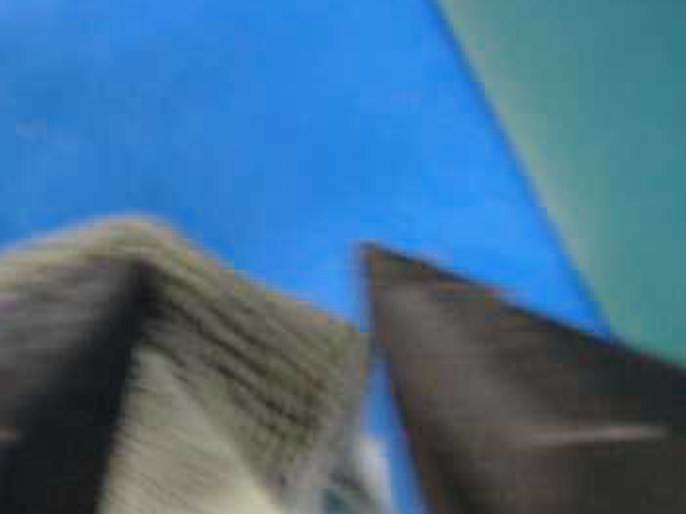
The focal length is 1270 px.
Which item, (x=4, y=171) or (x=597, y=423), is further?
(x=4, y=171)

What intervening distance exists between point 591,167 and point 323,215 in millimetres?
69

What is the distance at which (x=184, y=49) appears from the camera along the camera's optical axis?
1.045 ft

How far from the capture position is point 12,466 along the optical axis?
0.314 feet

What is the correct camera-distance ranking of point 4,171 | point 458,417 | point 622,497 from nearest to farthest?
point 622,497
point 458,417
point 4,171

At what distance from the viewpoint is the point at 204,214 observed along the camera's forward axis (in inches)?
12.15

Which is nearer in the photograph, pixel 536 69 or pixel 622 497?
pixel 622 497

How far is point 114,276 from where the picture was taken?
0.445 ft

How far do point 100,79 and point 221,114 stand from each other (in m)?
0.031

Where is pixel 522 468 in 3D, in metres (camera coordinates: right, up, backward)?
(0.014, -0.017, -0.101)

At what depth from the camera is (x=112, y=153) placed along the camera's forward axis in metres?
0.308

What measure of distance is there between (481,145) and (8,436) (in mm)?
245

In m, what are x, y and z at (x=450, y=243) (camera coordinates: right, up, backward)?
(0.027, 0.003, -0.319)

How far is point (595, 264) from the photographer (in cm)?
33.3

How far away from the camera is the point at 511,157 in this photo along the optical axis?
329 millimetres

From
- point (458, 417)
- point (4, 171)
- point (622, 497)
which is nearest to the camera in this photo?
point (622, 497)

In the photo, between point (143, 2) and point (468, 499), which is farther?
point (143, 2)

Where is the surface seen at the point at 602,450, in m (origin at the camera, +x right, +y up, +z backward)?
(0.018, -0.013, -0.088)

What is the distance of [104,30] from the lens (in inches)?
12.44

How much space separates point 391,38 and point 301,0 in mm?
25

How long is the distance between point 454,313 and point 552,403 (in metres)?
0.026

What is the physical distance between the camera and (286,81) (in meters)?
0.321

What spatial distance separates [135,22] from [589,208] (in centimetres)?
12.4
